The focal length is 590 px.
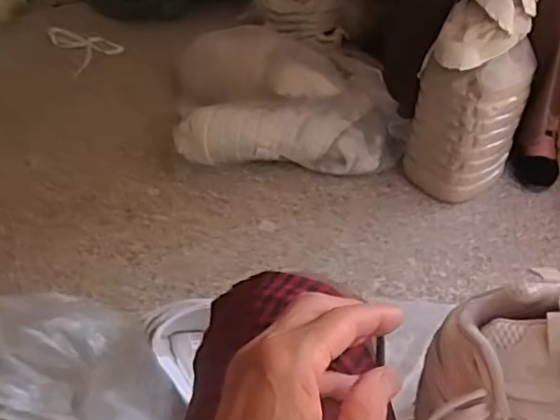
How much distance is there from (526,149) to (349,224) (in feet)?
1.403

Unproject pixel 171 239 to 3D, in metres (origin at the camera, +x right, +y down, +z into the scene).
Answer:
(-0.198, 0.055, 1.100)

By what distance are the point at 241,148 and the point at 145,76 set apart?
1.566 feet

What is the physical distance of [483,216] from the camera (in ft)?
3.859

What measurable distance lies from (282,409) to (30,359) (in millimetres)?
585

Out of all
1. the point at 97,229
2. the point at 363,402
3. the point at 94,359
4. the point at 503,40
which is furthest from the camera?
the point at 97,229

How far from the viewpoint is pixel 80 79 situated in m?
1.540

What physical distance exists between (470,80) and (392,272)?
0.365 meters

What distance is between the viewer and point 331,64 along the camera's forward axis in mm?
1402

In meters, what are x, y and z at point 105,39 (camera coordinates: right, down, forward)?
(-0.490, -0.482, 1.716)

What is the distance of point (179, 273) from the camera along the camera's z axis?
3.412 feet

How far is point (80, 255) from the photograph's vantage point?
1.060 meters

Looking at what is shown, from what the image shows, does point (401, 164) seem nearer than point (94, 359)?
No

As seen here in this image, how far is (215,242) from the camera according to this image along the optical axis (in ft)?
3.581

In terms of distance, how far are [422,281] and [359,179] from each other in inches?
11.54

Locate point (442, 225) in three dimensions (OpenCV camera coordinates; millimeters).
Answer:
(324, 31, 1144)

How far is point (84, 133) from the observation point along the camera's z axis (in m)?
1.360

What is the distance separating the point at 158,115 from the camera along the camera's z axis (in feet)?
4.575

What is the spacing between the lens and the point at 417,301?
99.8 cm

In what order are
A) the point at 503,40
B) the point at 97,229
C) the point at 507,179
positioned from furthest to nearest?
the point at 507,179
the point at 97,229
the point at 503,40

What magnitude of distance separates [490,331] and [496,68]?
0.810 m

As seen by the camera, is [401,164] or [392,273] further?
[401,164]
